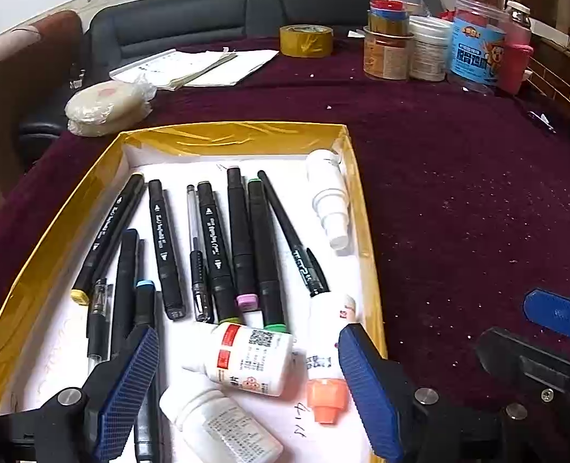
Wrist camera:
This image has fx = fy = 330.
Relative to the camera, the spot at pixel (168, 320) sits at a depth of 198 millimetres.
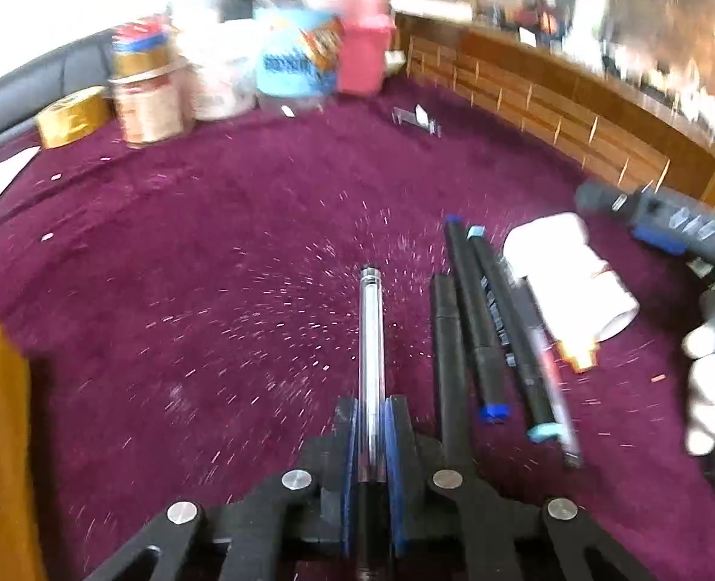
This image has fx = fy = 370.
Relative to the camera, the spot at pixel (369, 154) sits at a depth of 334 millimetres.
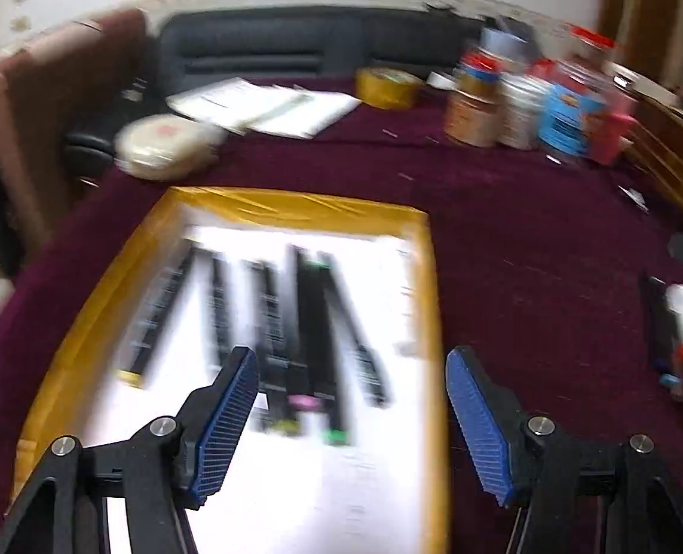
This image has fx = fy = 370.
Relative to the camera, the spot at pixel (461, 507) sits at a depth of 177 millimetres.
